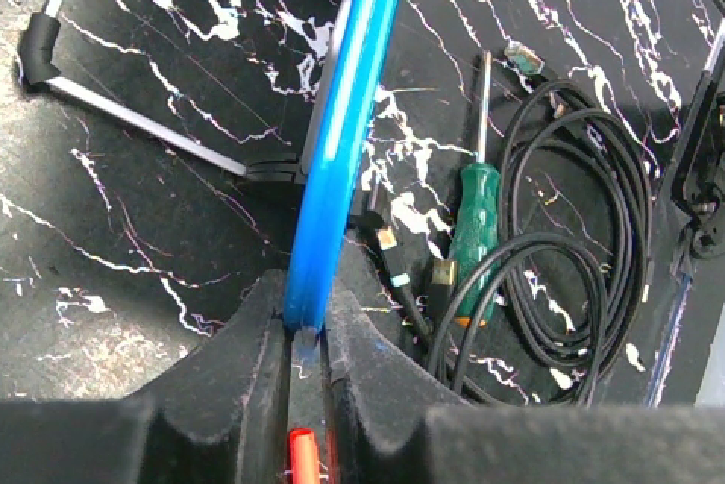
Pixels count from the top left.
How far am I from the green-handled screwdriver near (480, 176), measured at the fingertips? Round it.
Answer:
Around 23 centimeters
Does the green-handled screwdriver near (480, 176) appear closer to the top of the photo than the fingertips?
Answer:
Yes
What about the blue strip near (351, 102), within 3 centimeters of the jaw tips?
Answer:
No
